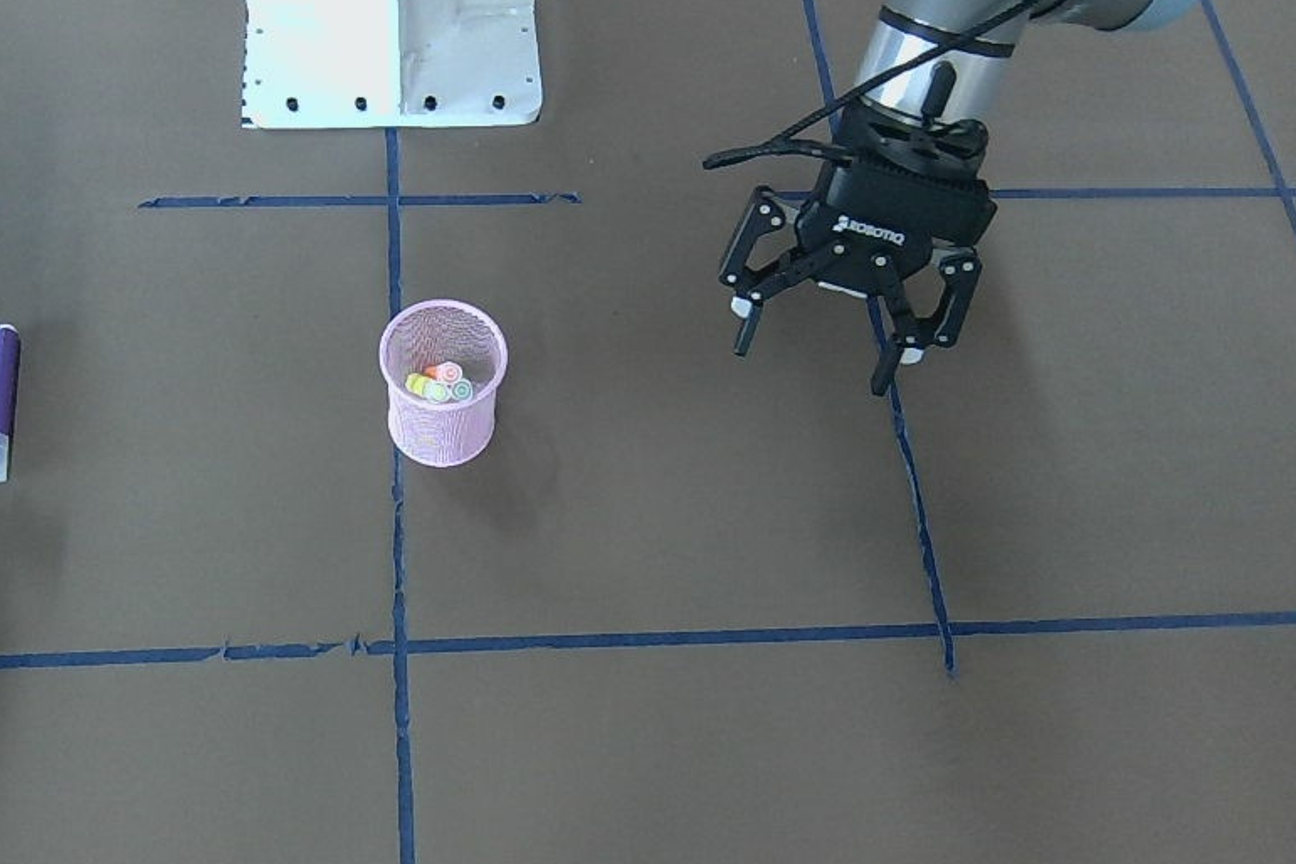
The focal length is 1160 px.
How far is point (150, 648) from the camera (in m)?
0.826
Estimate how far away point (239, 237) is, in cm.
97.1
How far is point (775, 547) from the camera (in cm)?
88.1
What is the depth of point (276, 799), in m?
0.786
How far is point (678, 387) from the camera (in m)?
0.931
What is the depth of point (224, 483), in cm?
88.3
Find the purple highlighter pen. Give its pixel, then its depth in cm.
(4, 399), 88.8 cm
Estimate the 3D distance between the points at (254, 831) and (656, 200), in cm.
61.7
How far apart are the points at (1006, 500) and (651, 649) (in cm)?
31.0
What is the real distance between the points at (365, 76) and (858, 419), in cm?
52.1
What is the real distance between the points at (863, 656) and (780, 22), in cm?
62.6
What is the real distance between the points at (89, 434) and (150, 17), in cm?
43.4
